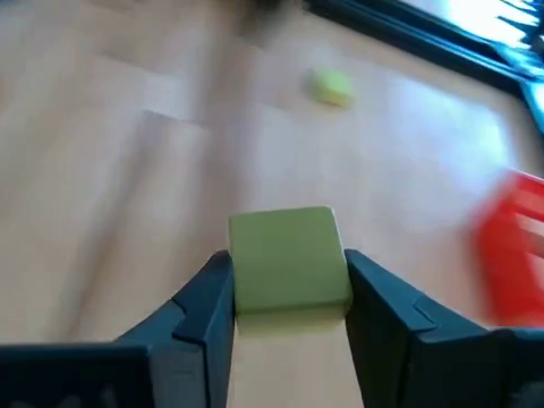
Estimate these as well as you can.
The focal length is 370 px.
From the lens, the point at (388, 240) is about 28 centimeters away.
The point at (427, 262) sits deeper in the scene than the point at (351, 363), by 7 centimeters.
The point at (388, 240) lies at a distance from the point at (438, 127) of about 17 centimeters.
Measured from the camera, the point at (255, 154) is 28 centimeters away.
